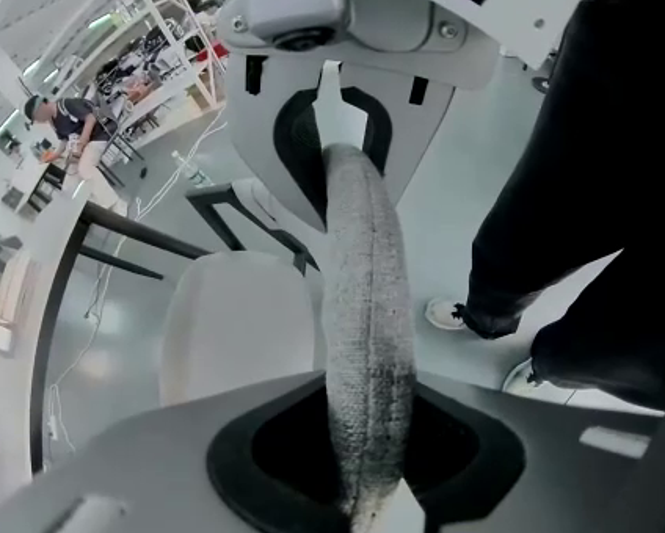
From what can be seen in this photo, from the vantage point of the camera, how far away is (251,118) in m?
0.090

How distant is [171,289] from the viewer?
47.66 inches

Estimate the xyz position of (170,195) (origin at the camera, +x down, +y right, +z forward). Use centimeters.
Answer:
(-51.7, -122.4, 156.7)

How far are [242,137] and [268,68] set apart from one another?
3.3 centimetres

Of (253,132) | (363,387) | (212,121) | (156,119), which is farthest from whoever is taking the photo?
(156,119)

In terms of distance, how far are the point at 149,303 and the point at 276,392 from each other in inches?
62.04

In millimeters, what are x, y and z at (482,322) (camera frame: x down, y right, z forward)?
(171, 439, 611)

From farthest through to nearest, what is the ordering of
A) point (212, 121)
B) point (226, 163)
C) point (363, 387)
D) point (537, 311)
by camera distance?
point (212, 121), point (226, 163), point (537, 311), point (363, 387)

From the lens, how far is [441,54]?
65 millimetres

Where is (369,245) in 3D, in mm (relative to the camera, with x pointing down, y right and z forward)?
(-9, 15, 95)

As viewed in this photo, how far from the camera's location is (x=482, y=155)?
1.030 metres

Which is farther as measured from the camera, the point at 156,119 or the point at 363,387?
the point at 156,119

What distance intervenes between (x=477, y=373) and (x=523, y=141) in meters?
1.256

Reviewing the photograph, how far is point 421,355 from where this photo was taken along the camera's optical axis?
0.789 metres

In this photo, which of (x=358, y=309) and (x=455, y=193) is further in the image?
(x=455, y=193)

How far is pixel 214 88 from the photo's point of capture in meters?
1.945

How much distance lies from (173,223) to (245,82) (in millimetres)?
1695

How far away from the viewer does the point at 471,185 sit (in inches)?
38.84

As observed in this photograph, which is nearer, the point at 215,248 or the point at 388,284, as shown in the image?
the point at 388,284

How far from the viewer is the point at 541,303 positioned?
2.321 feet

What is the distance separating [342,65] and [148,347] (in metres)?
1.577

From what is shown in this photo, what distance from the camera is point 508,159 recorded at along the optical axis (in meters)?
0.972

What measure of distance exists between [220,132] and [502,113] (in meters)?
2.113
